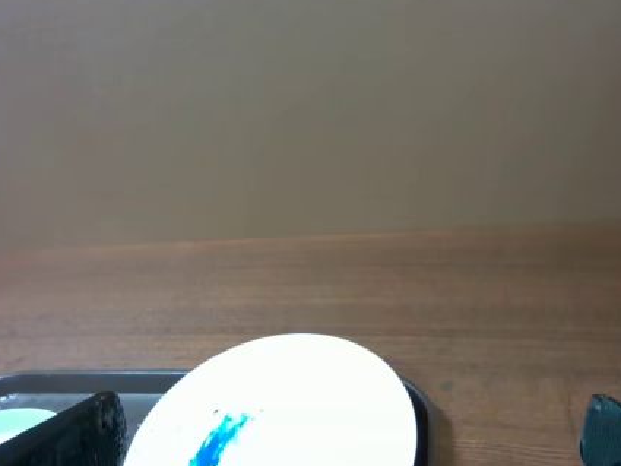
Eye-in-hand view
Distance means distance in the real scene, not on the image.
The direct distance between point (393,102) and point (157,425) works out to 415 mm.
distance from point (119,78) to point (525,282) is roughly 550 mm
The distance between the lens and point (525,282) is 465 mm.
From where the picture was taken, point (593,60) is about 480 mm away.
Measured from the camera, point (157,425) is 333 mm away.
